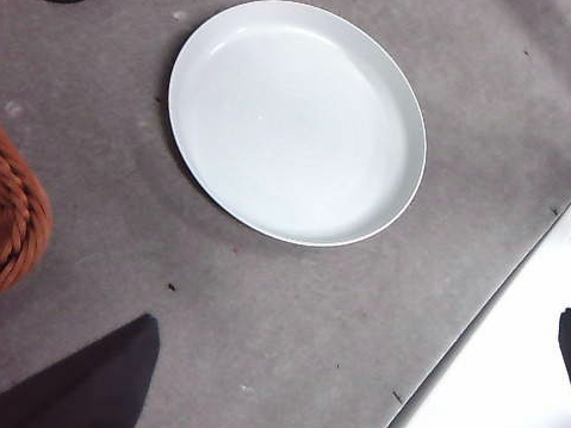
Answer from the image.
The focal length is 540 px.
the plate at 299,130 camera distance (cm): 39
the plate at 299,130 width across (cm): 19
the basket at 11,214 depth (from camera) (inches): 10
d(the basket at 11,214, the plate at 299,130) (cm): 19
